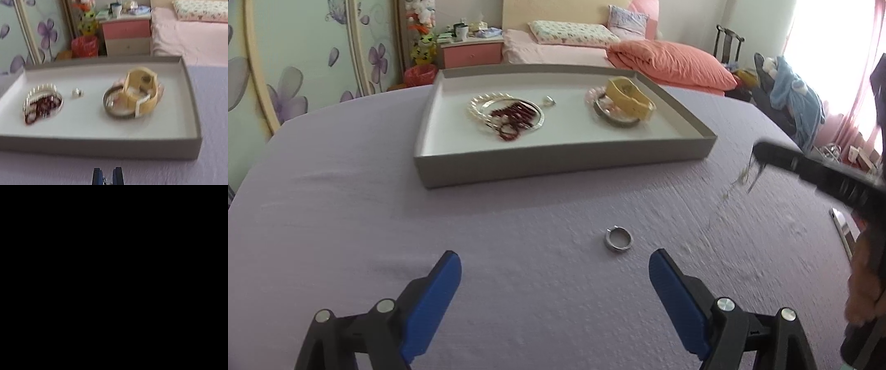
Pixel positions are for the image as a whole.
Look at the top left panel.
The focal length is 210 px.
How far back from the lens is the point at (x=51, y=100)? (Unit: inches) No need to be exact. Format: JSON
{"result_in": 14}

Say the depth of the point at (x=132, y=58). (Unit: inches) No need to be exact. Format: JSON
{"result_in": 15}

How far are the point at (x=217, y=40) and the point at (x=222, y=140) from each other? (Unit: inches) No need to be exact. Format: JSON
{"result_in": 49}

Please tell me the depth of the point at (x=217, y=40) as seen from the camera. (Unit: inches) No need to be exact. Format: JSON
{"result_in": 50}

Judge whether the point at (x=192, y=32) lies more than 90 inches away from the camera. Format: JSON
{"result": false}

In this picture, how far from the camera is the point at (x=193, y=68)? (Unit: inches) No need to be exact. Format: JSON
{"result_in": 16}

What depth would a depth sensor at the camera report for the point at (x=222, y=140)? (Unit: inches) No need to be exact. Format: JSON
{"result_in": 9}

what is distance of the point at (x=110, y=51) to the camera
(Unit: inches) No need to be exact. Format: JSON
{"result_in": 82}

